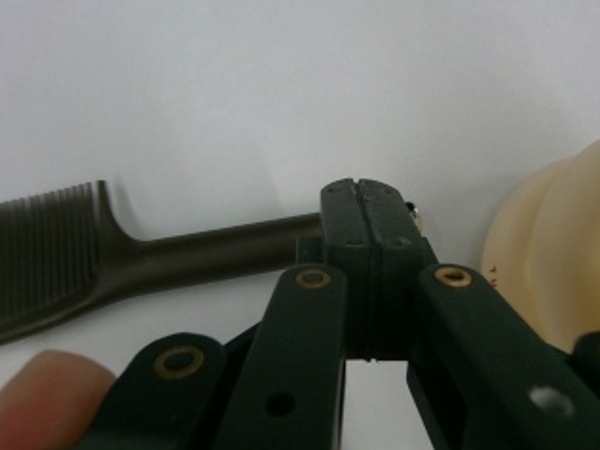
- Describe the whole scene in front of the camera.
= A dark robotic gripper with closed jaws reaches in over a plain white surface. A dark comb lies on the left with its handle extending toward the jaws, and a smooth cream-coloured object is partly visible at the right edge. What looks like a fingertip shows in the lower left corner.
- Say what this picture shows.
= It shows a dark gripper above a white surface, with a dark comb to the left and a rounded cream-coloured object to the right.
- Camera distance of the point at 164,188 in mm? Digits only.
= 165
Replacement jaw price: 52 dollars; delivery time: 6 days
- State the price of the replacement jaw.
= 52 dollars
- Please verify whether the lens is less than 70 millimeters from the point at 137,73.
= No
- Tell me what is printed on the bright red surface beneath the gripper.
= The surface is white, not red, and no printing is visible on it.
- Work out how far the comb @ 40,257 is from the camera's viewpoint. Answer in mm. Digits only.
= 152
